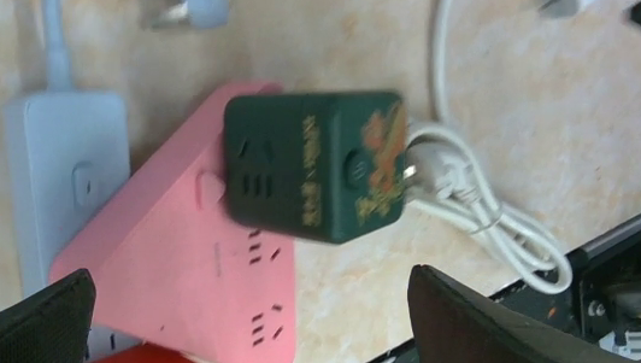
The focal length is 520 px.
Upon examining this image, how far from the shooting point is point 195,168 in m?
0.208

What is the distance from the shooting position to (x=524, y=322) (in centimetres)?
10.9

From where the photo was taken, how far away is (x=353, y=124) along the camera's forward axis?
192 millimetres

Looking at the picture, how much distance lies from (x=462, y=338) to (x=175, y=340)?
0.133m

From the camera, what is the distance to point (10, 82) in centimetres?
20.9

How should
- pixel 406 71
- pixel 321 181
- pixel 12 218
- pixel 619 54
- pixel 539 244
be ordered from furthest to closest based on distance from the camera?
pixel 619 54
pixel 539 244
pixel 406 71
pixel 12 218
pixel 321 181

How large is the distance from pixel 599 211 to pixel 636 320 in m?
0.110

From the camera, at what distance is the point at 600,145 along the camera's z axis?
1.447 ft

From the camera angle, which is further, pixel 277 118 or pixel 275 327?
pixel 275 327

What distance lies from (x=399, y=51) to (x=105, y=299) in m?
0.222

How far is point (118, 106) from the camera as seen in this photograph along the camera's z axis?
0.692ft

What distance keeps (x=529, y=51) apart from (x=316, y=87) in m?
0.174

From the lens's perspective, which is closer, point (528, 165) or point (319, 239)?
point (319, 239)

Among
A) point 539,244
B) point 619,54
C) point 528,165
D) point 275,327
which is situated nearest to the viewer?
point 275,327

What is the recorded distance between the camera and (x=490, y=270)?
393mm

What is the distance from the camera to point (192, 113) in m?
0.255

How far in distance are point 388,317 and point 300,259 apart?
8.3 centimetres

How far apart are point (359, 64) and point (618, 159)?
0.272m

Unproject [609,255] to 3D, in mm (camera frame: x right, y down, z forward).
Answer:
(237, 62, 459)

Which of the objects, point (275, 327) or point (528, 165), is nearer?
point (275, 327)

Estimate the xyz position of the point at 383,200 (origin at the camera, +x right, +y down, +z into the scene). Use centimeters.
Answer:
(2.5, 0.8, 21.5)

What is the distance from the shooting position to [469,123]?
0.360 metres

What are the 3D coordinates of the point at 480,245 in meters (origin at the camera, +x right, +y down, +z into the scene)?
(0.110, 0.045, 0.380)
